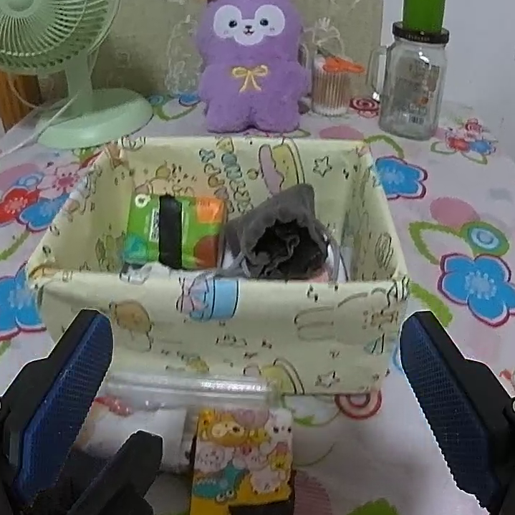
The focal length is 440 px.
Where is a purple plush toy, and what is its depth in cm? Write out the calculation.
Pixel: (252, 54)
Edges: (200, 54), (300, 52)
Size in the image = √((300 - 200)² + (54 - 52)²) = 100 px
Real size ≈ 12.7 cm
Distance = focal length · real size / size in the image = 440 · 12.7 / 100 = 55.9 cm
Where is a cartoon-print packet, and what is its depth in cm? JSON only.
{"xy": [245, 480], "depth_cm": 18.5}
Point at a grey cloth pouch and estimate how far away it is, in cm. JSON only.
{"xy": [277, 243], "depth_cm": 29.3}
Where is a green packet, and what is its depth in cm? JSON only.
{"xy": [173, 236], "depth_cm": 31.5}
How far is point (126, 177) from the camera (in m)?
0.33
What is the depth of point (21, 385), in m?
0.08
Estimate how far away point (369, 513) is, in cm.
18.3
